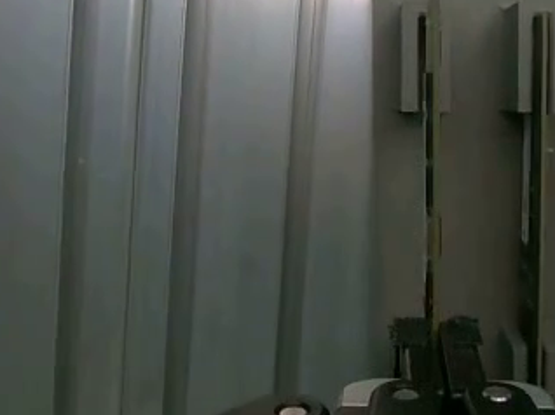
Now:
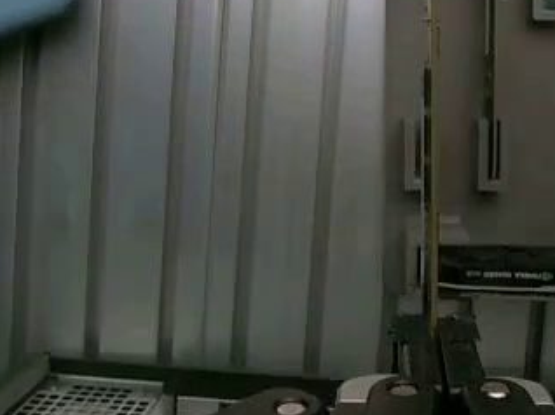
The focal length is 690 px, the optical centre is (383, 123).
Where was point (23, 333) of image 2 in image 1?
out of view
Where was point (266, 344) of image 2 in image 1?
out of view
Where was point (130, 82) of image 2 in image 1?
out of view
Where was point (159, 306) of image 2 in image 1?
out of view
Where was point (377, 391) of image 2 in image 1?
on the gripper
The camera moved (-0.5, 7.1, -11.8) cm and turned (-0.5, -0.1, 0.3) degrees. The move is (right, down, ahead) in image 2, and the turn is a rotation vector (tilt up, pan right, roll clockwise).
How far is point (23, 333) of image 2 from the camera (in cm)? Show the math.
Same point in image 1: out of view, so can't triangulate
Estimated depth: about 36.4 cm
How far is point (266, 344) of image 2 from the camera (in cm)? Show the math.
Same point in image 1: out of view, so can't triangulate
Estimated depth: about 36.6 cm
